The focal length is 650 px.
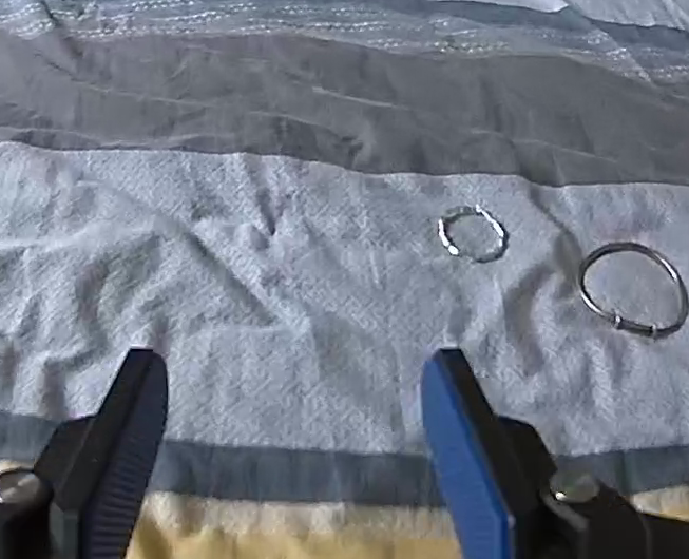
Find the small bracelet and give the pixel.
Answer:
(475, 235)

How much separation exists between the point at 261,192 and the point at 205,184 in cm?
3.2

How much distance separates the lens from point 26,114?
379 millimetres

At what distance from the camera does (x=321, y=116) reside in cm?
41.0

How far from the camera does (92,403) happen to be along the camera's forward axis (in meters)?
0.266

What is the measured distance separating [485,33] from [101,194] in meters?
0.354

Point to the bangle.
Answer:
[633, 288]

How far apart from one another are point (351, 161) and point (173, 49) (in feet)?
0.569

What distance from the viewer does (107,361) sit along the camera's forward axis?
0.281m

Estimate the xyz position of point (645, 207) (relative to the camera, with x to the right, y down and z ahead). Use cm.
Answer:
(19.8, -4.2, 39.3)

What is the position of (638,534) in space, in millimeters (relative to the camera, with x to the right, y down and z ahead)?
(40, 36, 77)

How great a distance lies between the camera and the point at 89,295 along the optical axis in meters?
0.299

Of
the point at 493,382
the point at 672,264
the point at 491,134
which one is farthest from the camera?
the point at 491,134

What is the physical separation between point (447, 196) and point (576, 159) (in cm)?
10.9

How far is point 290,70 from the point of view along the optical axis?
442mm

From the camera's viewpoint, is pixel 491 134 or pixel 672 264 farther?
pixel 491 134

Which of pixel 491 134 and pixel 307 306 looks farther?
pixel 491 134

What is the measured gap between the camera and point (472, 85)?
458 millimetres

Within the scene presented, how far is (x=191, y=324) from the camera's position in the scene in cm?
30.0
